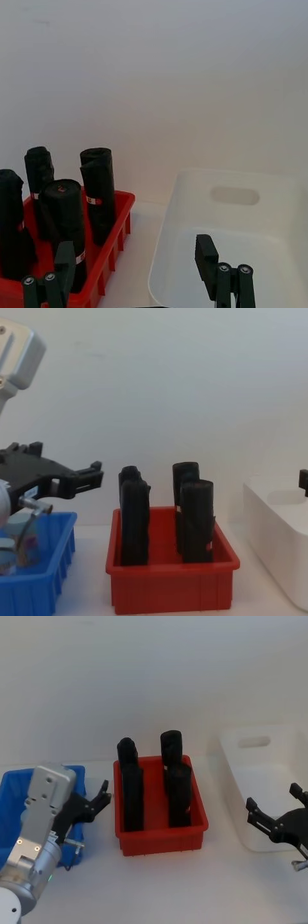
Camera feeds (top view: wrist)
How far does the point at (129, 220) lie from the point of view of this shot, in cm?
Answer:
Approximately 50.2 centimetres.
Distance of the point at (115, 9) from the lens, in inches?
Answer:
It's roughly 19.6 inches from the lens.
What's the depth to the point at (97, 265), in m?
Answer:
Somewhere near 0.351 metres.
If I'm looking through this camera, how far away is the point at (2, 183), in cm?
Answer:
Somewhere near 34.1 centimetres.
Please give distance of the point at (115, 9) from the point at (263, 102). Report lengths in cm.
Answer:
approx 29.4 centimetres
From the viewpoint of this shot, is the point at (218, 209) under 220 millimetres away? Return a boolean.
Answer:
False
